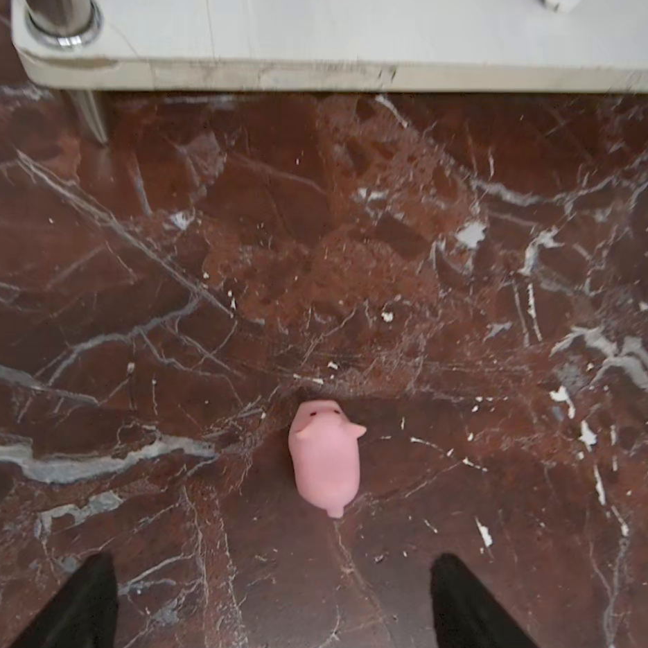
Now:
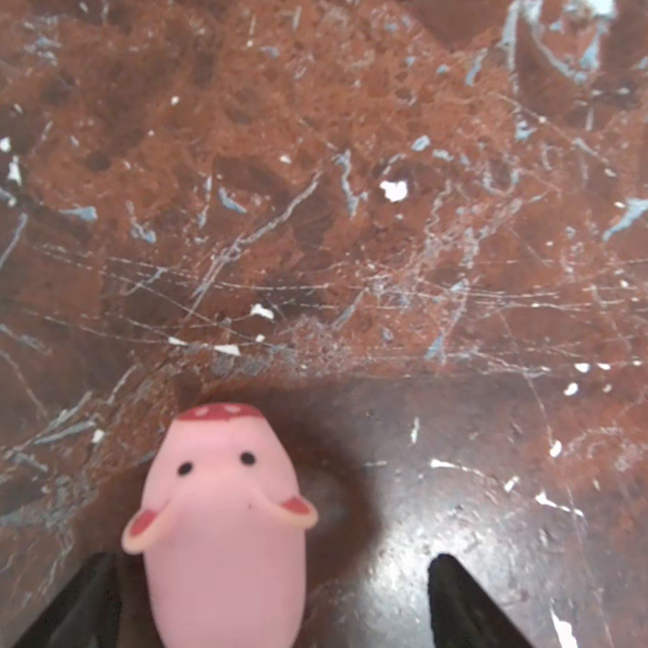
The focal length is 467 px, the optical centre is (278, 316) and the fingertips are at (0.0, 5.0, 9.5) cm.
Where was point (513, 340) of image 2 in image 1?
[445, 384]
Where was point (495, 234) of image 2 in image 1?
[433, 337]
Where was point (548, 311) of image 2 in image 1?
[460, 372]
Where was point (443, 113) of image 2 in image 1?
[406, 286]
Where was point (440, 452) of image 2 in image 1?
[415, 434]
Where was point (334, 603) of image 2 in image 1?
[369, 504]
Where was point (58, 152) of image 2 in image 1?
[250, 297]
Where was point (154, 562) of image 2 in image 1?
[300, 449]
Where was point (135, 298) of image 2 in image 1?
[279, 357]
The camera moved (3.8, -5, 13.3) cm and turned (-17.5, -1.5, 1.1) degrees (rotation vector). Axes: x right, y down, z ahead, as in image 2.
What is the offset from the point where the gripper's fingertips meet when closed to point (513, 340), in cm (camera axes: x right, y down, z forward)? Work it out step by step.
Same point in image 1: (445, 384)
Lens distortion: small
With the camera's turn undone = (445, 384) rotated by (17.5, 1.5, -1.1) degrees = (460, 237)
Disparity in y = 237 − 340 = -103 px
Pixels from centre = 237 − 316 = -79 px
Depth = (focal length × move down − pixels from centre × move ahead) ÷ disparity = (467 × (-5) − (-79) × 13.3) ÷ (-103) = (-2335 − (-1050.7)) ÷ (-103) = -1284.3 ÷ (-103) = 12.5 cm
Right of the camera = (x − centre x) × depth ÷ focal length = (513 − 278) × 12.5 ÷ 467 = 6.3 cm
Down from the camera = (y − centre y) × depth ÷ focal length = (340 − 316) × 12.5 ÷ 467 = 0.6 cm
Offset = (right, down, depth) − fingertips = (6.3, 0.6, 12.5) − (0.0, 5.0, 9.5) = (6.3, -4.4, 3.0) cm
Between the fingers? no
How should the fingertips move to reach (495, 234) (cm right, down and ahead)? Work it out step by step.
Same point in image 1: (433, 337)
Lens distortion: small, but non-square pixels can throw off triangulation
Depth by eye ≈ 11.6 cm
Right of the camera = (x − centre x) × depth ÷ focal length = (495 − 278) × 11.6 ÷ 467 = 5.4 cm
Down from the camera = (y − centre y) × depth ÷ focal length = (234 − 316) × 11.6 ÷ 467 = -2.0 cm
Offset = (right, down, depth) − fingertips = (5.4, -2.0, 11.6) − (0.0, 5.0, 9.5) = (5.4, -7.0, 2.1) cm
Between the fingers? no
